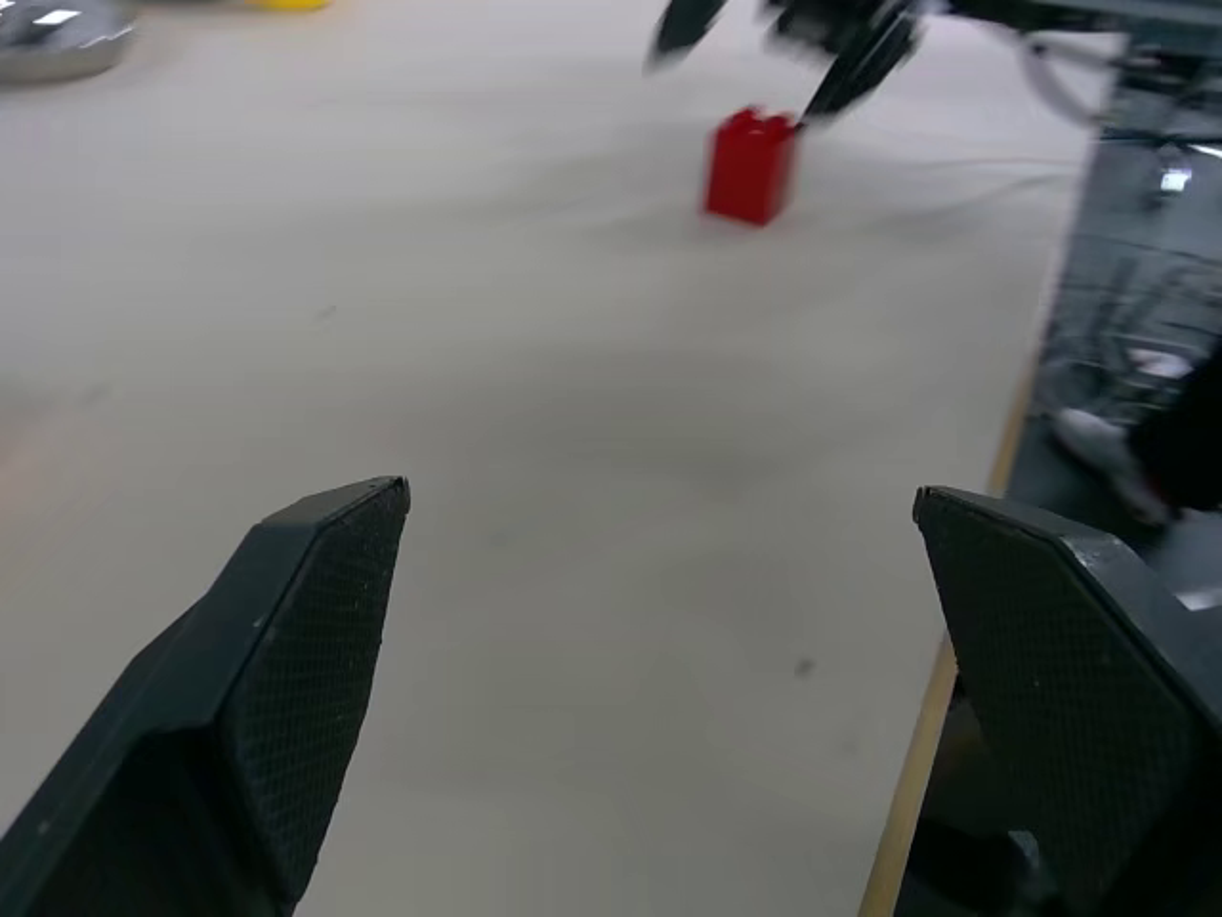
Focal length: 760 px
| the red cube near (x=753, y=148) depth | 13 in |
